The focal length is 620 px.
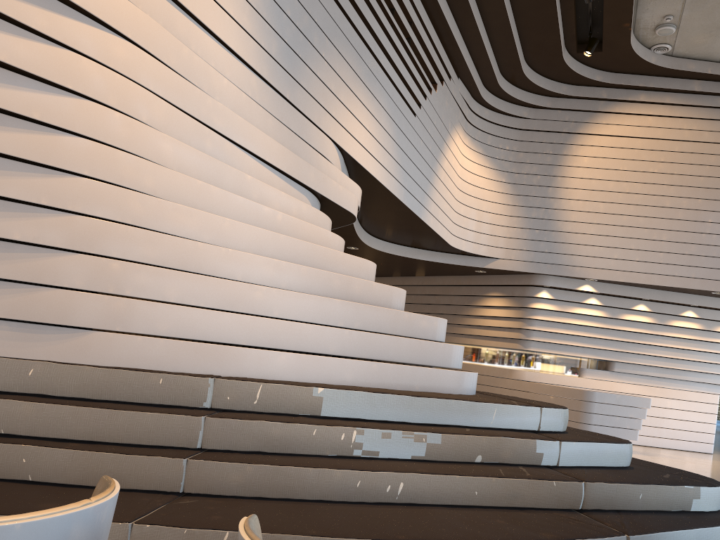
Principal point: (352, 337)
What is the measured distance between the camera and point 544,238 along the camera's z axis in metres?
10.1

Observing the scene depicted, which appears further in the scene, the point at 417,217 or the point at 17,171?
the point at 417,217

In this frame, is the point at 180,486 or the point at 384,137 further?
the point at 384,137

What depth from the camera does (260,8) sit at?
407cm

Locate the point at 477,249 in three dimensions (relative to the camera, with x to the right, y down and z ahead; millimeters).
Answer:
(2039, -1421, 10113)

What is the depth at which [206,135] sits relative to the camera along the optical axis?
3.67m

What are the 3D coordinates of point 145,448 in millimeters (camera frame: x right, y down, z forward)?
(-987, 530, 2957)

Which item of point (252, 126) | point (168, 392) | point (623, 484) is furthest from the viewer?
point (252, 126)

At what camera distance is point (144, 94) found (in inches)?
125

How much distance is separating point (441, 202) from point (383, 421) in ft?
18.9

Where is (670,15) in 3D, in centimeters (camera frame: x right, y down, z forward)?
(432, -436, 842)

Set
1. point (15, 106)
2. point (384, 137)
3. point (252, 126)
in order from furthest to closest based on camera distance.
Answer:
point (384, 137)
point (252, 126)
point (15, 106)

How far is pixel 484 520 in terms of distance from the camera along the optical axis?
10.1 feet

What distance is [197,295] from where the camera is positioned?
333cm

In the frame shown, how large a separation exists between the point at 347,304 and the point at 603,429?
294 inches

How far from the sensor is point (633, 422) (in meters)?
10.00

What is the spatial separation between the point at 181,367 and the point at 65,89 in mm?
1421

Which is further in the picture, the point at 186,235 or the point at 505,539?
the point at 186,235

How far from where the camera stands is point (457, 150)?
933 cm

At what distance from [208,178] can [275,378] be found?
4.08 ft

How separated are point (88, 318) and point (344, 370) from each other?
4.79 feet

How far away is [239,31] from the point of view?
153 inches

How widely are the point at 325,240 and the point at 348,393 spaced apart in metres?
1.46
